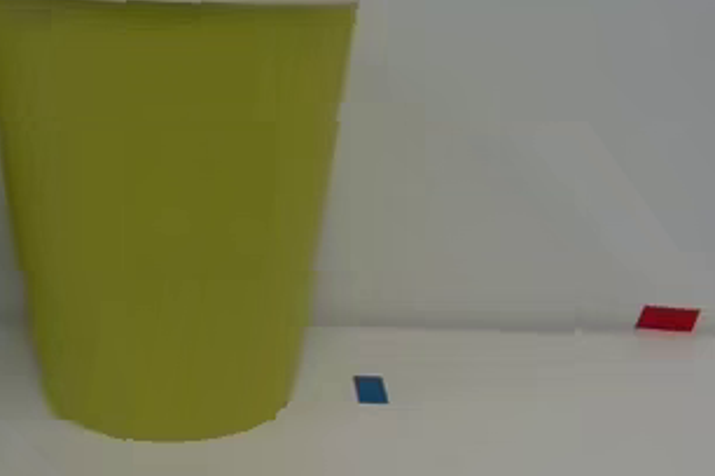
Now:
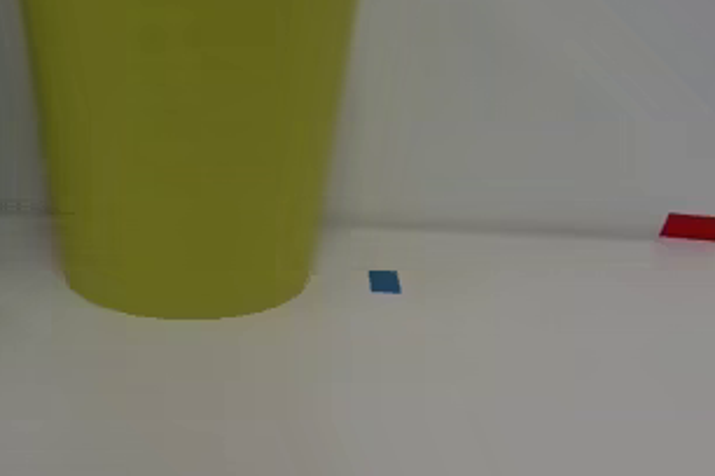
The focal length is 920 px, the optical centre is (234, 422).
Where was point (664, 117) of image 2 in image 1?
[638, 214]
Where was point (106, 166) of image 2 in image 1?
[88, 291]
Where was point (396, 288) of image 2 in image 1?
[382, 397]
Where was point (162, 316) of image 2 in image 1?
[147, 437]
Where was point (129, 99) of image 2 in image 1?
[111, 226]
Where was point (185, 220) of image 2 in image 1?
[170, 343]
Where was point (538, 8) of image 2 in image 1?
[511, 112]
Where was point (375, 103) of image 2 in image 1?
[352, 206]
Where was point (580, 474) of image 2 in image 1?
out of view
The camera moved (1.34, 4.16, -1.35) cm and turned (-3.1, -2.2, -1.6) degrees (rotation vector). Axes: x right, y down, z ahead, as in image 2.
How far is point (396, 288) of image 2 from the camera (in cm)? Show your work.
Same point in image 1: (382, 397)
Lens distortion: small
With the camera's turn undone = (382, 397) rotated by (3.1, 2.2, 1.6) degrees = (420, 351)
Parallax in y = 351 - 288 = 63 px
Pixels from centre = 351 - 422 = -71 px
Depth = (focal length * move down - pixels from centre * move ahead) / parallax = (920 * 4.16 - (-71) * (-1.35)) / 63 = (3827.2 - 95.85) / 63 = 3731.35 / 63 = 59.2 cm
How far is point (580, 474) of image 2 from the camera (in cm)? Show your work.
Same point in image 1: out of view, so can't triangulate
Depth ~ 40.9 cm
